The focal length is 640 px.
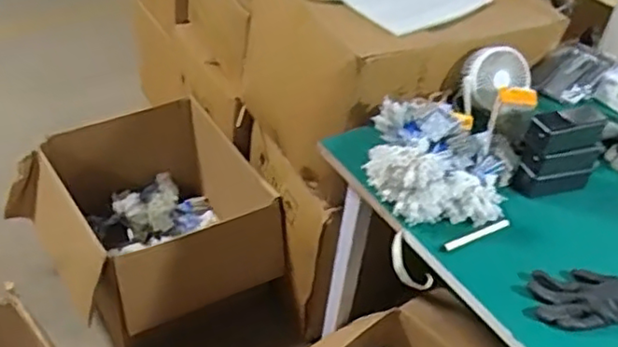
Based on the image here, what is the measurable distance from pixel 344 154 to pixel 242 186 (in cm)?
72.3

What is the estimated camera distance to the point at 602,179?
3.822 ft

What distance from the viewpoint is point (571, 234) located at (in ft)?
3.541

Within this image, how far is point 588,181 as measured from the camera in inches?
45.11

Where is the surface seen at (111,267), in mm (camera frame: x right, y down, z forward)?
(-435, 207, 1409)

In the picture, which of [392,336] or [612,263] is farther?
[392,336]

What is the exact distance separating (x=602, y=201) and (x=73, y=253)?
130.6 cm

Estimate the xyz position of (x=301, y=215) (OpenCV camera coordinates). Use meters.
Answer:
(-0.016, 0.097, 1.499)

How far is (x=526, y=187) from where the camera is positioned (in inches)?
44.66

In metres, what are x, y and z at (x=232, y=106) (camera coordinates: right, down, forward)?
(-0.201, -0.176, 1.689)

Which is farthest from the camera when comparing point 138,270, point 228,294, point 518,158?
point 228,294

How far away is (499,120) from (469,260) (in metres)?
0.312

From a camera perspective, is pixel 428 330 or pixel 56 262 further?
pixel 56 262

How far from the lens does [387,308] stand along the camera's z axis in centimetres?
138.2

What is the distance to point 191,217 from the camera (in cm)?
197.2

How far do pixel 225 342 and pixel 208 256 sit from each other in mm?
252

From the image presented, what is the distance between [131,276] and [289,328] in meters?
0.447

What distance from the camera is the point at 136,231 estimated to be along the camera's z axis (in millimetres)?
1915

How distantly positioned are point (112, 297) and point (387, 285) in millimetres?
640

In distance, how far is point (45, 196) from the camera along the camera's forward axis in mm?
1698

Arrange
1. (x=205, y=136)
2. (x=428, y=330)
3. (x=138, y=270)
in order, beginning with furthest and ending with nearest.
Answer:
(x=205, y=136), (x=138, y=270), (x=428, y=330)

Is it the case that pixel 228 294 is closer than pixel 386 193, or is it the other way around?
pixel 386 193

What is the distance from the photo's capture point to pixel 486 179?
104.1cm
